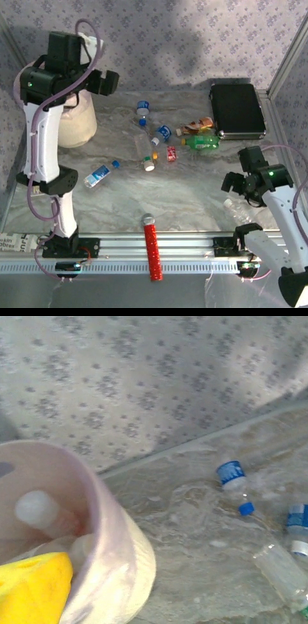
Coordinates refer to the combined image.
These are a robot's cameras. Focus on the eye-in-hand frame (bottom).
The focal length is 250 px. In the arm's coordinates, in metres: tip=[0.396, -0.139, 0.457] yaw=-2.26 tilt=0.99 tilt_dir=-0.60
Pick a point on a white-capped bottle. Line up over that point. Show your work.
White-capped bottle: pixel (42, 511)
Spot straight below the gripper: (226, 609)
Error right in the image ~ -0.275 m
Error up in the image ~ 0.126 m
Image right, in the arm's axes = (cos(yaw), sin(yaw)) = (cos(-2.26), sin(-2.26)) = (-0.636, -0.772)
Image up, in the arm's axes = (-sin(yaw), cos(yaw)) = (0.772, -0.636)
Move = error right * image right + error up * image up = -0.275 * (-0.636, -0.772) + 0.126 * (0.772, -0.636) = (0.272, 0.132) m
New position = tip + move = (0.396, -0.139) + (0.272, 0.132) = (0.668, -0.007) m
Distance to move = sqrt(0.272**2 + 0.132**2) = 0.302 m
Lined up to begin with (within 0.02 m)? 0.302 >= 0.02, so no
